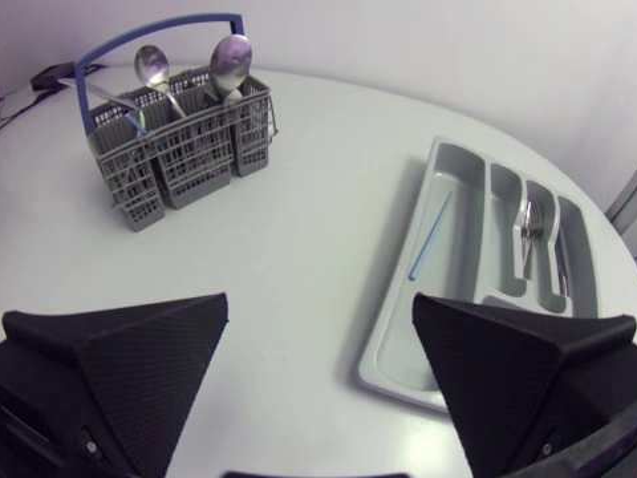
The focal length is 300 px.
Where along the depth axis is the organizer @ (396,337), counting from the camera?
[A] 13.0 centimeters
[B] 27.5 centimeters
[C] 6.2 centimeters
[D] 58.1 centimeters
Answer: B
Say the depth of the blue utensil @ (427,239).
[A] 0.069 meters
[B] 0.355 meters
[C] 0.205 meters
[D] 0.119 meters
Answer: B
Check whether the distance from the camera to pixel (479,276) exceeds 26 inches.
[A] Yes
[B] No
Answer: B
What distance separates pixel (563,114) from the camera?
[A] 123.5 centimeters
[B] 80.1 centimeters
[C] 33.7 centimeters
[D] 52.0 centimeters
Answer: D
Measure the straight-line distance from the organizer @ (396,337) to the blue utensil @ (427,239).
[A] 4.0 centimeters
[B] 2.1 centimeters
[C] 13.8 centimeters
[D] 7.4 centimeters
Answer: C
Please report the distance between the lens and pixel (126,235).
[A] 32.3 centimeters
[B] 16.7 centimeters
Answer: A
